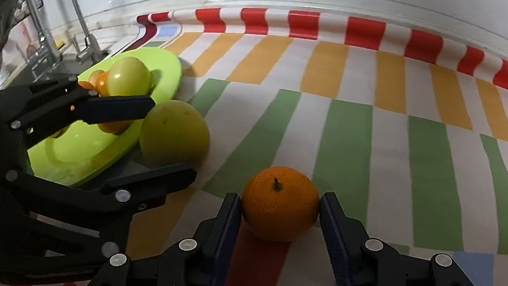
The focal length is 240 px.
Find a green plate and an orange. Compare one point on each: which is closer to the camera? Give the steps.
Green plate: pixel (76, 154), depth ≈ 17.2 cm
Orange: pixel (280, 199), depth ≈ 10.8 cm
Compare the depths: 10.8 < 17.2
Answer: orange
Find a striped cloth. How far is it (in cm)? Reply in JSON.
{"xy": [444, 160], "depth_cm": 15.5}
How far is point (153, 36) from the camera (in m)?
0.355
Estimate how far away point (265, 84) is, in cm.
22.6
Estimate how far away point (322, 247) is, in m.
0.123
